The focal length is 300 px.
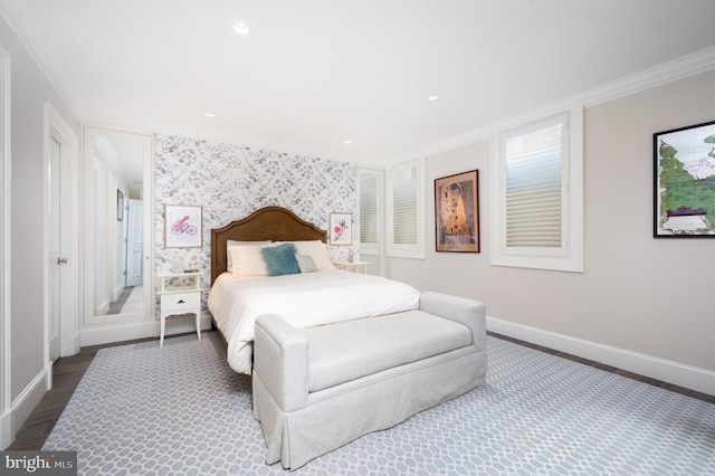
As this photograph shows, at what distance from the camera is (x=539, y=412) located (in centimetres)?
202

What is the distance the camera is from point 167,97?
117 inches

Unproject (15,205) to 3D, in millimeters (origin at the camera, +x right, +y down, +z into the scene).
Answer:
(-2092, -201, 1854)

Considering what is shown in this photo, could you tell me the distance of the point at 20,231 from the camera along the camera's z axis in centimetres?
192

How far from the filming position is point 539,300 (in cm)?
330

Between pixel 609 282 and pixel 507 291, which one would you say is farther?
pixel 507 291

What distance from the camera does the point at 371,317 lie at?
8.23 feet

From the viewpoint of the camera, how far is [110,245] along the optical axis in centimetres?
347

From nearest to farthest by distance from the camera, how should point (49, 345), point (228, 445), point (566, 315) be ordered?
point (228, 445), point (49, 345), point (566, 315)

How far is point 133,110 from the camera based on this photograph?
3285mm

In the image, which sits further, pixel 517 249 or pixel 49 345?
pixel 517 249

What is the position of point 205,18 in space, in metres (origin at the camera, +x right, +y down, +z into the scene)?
(-0.95, -1.37, 1.89)

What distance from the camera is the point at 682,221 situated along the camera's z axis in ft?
7.79

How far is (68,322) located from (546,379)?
14.6 feet

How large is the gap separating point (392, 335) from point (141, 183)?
11.2ft

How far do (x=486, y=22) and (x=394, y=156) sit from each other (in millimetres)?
3292

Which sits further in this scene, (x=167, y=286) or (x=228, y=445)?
(x=167, y=286)

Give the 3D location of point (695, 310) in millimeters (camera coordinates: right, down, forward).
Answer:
(2606, 556, 2340)

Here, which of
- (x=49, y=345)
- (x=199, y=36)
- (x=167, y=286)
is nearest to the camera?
(x=199, y=36)

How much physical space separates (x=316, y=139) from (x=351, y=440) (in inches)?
142

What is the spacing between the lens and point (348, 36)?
207cm

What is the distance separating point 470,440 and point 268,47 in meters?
2.88

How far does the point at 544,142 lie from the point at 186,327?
15.3 feet
